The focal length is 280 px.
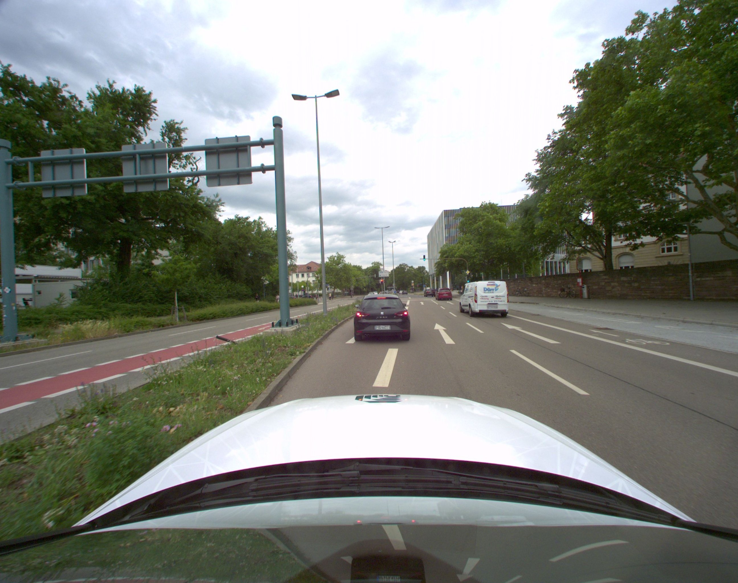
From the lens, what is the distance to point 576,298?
24.2 meters

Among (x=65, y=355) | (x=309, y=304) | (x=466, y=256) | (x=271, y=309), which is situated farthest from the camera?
(x=466, y=256)

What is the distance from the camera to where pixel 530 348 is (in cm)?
710

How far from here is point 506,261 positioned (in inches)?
1844

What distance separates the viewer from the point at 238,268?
113ft

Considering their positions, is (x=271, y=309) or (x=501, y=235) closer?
(x=271, y=309)

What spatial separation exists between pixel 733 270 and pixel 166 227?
3744 cm

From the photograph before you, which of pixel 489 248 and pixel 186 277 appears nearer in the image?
pixel 186 277

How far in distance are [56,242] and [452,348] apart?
33899 millimetres

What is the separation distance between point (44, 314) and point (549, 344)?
25.5 metres

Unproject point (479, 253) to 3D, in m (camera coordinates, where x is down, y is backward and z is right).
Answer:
(-5.75, -44.24, 16.95)

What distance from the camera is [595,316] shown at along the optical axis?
13796 mm

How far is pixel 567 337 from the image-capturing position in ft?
28.3

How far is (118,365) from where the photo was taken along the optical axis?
22.5 feet

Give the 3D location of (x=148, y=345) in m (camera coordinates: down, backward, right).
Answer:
(2.01, -10.12, -8.26)

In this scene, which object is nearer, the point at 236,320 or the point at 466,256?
the point at 236,320

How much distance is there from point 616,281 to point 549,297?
6.95m

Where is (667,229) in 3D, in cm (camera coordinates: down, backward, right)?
(-384, -1766, 1876)

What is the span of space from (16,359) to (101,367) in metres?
5.12

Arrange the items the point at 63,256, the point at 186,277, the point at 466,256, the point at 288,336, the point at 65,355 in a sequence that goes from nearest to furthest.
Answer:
the point at 288,336, the point at 65,355, the point at 186,277, the point at 466,256, the point at 63,256

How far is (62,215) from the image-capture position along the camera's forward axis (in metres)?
16.8

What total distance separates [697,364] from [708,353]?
61.1 inches

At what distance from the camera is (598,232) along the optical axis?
945 inches
